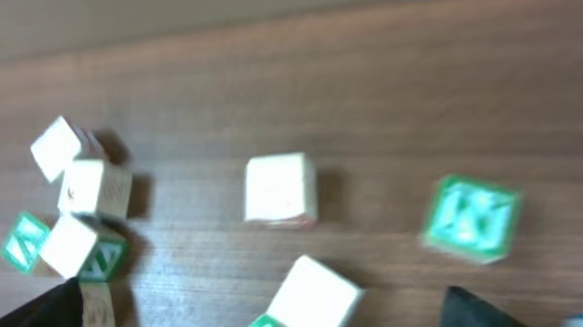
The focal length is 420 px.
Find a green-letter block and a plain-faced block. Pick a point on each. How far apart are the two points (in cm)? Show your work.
Green-letter block: pixel (29, 231), depth ≈ 25.1 cm
Plain-faced block: pixel (281, 174), depth ≈ 21.2 cm
Gap in the image plane ≈ 15.3 cm
Depth gap = 25.1 − 21.2 = 3.9 cm
Distance = √(gap in the image plane² + depth gap²) = √(15.3² + 3.9²) = 15.8 cm
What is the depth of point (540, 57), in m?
0.22
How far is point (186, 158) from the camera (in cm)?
26.9
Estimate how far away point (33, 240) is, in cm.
24.8
